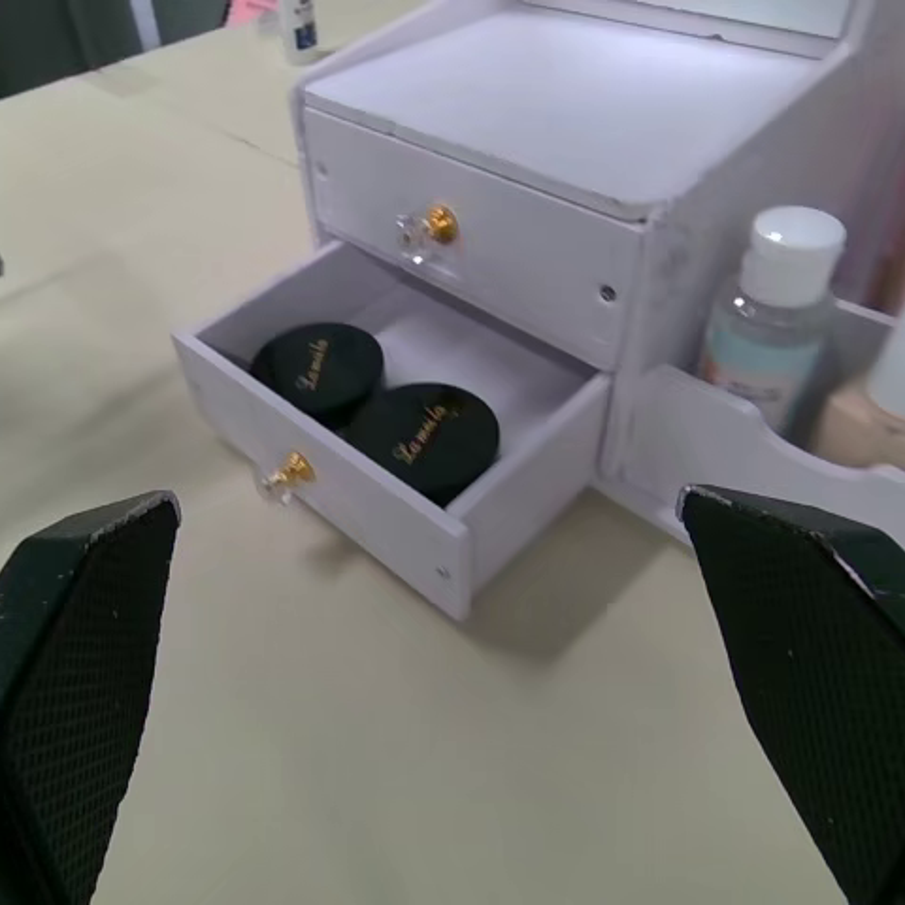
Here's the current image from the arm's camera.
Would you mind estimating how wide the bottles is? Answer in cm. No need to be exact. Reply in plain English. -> 3 centimetres or so.
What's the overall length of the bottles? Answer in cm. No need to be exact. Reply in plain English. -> I'd put the bottles at 6 centimetres.
